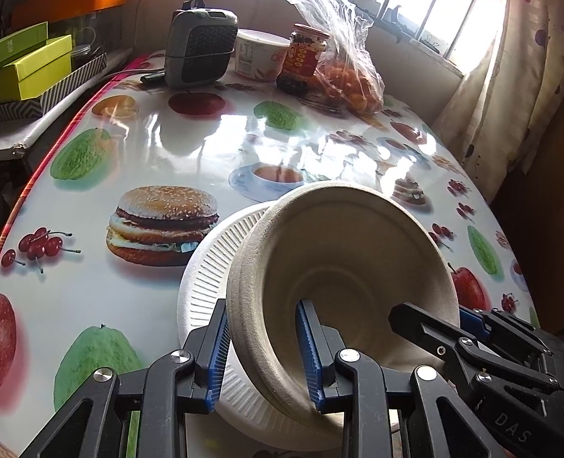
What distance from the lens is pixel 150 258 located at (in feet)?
0.570

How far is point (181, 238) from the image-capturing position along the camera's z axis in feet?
0.629

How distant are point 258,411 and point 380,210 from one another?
0.132m

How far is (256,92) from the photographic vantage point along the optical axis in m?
0.400

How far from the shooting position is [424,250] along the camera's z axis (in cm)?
14.7

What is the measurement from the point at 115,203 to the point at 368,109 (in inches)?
19.05

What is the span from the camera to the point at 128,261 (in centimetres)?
16.7

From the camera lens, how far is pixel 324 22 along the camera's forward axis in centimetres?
39.2

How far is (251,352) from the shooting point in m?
0.083

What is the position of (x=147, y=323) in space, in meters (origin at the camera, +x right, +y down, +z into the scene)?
(-0.087, 0.062, 0.145)

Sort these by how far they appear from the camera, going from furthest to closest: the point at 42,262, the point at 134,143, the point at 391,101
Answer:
1. the point at 391,101
2. the point at 134,143
3. the point at 42,262

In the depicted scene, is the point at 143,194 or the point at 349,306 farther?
the point at 143,194

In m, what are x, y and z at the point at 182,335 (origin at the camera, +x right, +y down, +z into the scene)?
(-0.052, 0.056, 0.122)

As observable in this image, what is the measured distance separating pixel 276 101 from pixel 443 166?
360 mm

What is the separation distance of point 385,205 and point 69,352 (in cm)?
22.5

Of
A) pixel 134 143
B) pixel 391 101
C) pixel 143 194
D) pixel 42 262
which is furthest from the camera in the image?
pixel 391 101

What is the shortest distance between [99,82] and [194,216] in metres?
0.392

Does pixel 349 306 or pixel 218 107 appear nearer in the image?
pixel 349 306

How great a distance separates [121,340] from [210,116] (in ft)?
0.930

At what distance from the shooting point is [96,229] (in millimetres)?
171

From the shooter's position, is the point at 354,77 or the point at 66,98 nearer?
the point at 66,98

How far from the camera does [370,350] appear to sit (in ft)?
0.482

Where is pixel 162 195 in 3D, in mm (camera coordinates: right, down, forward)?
(-105, -31, 212)
